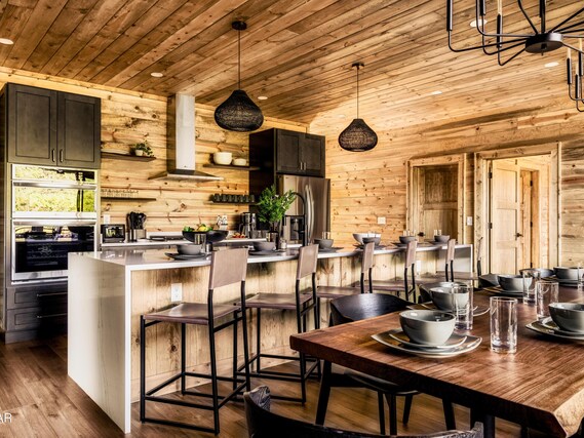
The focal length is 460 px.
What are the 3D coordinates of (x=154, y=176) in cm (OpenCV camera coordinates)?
(-173, -53, 577)

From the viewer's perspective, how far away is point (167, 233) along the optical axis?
5.88 meters

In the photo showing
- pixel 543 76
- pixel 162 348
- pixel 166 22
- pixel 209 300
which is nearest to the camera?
pixel 209 300

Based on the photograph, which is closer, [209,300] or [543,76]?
[209,300]

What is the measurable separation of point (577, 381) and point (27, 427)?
265 cm

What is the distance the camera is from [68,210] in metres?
4.59

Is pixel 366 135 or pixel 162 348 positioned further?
pixel 366 135

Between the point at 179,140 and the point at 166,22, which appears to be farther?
the point at 179,140

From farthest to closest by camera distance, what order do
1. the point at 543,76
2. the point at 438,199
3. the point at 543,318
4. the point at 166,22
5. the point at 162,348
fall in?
the point at 438,199 → the point at 543,76 → the point at 166,22 → the point at 162,348 → the point at 543,318

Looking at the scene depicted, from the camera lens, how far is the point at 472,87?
523 cm

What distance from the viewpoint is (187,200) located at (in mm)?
6176

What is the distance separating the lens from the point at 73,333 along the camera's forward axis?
10.4 feet

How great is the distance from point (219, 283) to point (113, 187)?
3.55 metres

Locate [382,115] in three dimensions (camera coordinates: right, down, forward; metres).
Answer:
(1.31, -1.50, 6.63)

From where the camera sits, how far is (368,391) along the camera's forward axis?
3.01 m

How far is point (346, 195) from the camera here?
7.84 metres

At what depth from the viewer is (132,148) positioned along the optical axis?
5656mm

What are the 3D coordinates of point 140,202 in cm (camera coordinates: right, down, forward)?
(-189, -20, 574)

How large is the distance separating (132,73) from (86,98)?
548 mm

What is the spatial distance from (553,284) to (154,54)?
3.93m

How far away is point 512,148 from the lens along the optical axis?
586cm

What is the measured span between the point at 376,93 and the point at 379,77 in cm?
65

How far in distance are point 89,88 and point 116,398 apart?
3.98m
